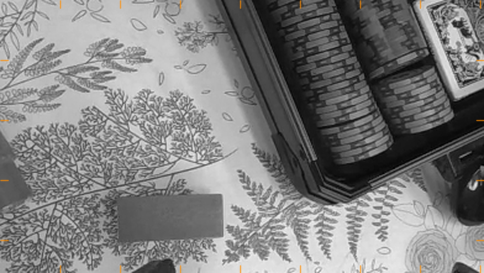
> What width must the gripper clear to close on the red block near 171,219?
2.5 cm
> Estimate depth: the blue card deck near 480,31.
33.9 cm
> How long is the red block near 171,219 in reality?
5.5 cm
